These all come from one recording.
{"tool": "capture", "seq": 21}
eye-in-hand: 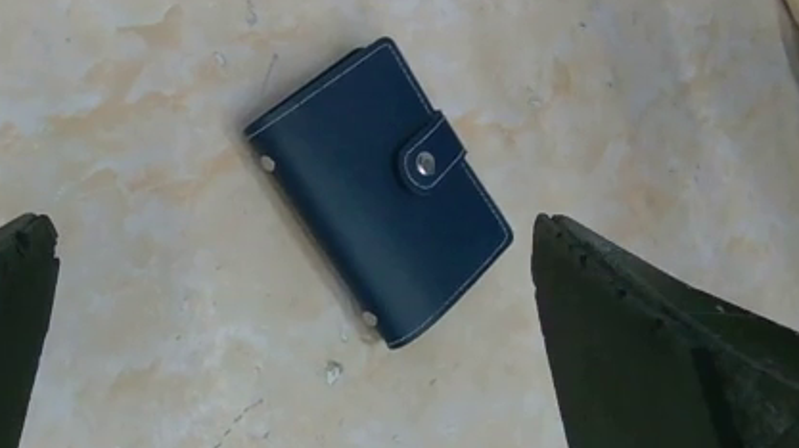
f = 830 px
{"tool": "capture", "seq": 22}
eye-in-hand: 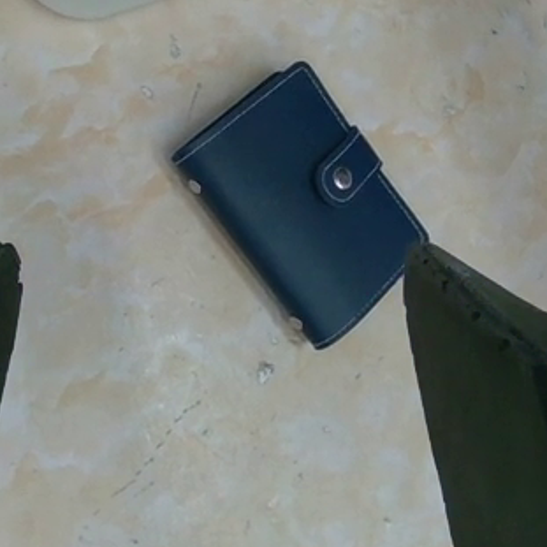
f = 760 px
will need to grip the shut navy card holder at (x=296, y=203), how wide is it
About 11 cm
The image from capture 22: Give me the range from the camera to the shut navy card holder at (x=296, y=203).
About 32 cm
